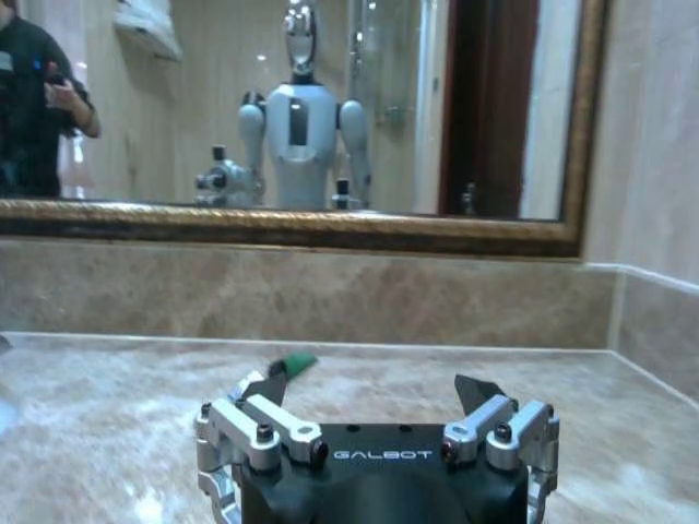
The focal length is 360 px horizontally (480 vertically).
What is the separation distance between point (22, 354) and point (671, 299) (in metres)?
1.01

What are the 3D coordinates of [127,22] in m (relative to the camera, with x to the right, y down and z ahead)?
(-1.347, -1.101, 2.108)

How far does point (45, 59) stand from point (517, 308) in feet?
5.60

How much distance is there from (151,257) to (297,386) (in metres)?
0.32

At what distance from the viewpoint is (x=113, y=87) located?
204.1 cm

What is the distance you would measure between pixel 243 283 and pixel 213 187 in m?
0.71

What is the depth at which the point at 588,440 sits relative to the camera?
0.42 meters

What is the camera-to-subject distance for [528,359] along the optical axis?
0.60 m

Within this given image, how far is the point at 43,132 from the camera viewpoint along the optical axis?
134.0 cm

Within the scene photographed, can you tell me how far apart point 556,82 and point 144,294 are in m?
0.97

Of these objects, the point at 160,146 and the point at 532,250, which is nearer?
the point at 532,250

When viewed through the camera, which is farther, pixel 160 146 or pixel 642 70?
pixel 160 146

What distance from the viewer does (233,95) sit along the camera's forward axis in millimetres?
2450

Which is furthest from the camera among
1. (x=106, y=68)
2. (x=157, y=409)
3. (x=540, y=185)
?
(x=106, y=68)

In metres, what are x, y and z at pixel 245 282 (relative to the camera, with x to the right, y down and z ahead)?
(-0.186, 0.018, 0.615)

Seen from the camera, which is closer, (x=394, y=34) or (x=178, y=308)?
(x=178, y=308)

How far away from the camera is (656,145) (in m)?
0.59

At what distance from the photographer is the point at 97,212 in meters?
0.58

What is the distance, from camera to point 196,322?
0.62 meters

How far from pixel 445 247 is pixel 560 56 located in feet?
1.78

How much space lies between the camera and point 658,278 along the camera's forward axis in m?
0.58

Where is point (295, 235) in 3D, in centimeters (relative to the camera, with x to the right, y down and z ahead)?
(-9.8, -4.2, 60.9)

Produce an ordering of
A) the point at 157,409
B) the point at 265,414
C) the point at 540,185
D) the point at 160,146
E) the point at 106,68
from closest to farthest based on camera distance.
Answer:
the point at 265,414 → the point at 157,409 → the point at 540,185 → the point at 106,68 → the point at 160,146
